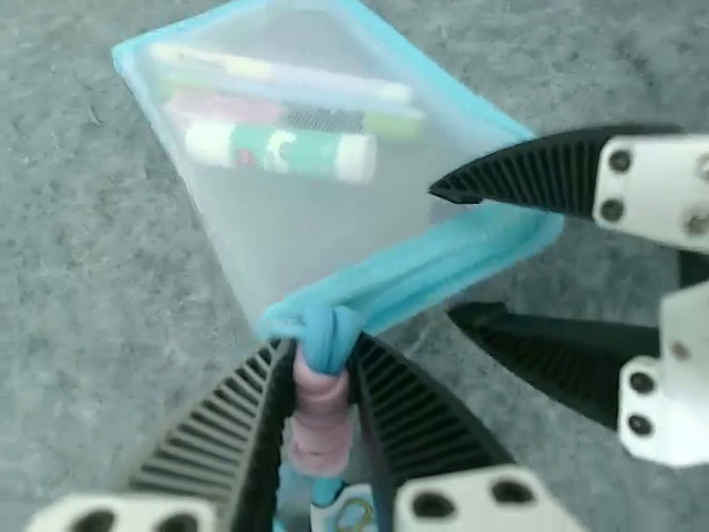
| Euclidean distance the surface at [559, 369] to the white glue stick near [278, 151] | 0.153 m |
| the white glue stick near [278, 151] range from camera | 0.233 m |
| the surface at [588, 166] z distance from camera | 0.138 m |
